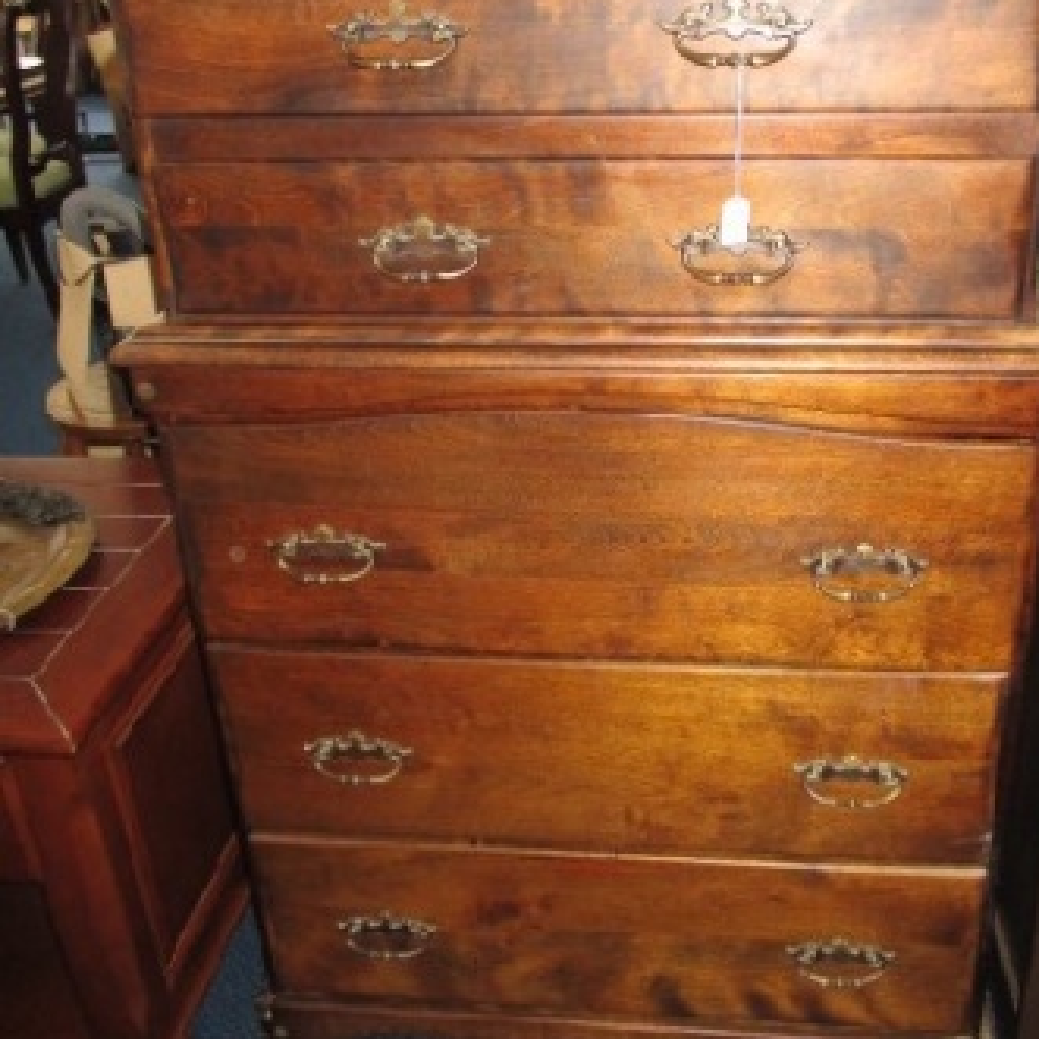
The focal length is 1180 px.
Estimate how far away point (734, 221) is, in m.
1.064
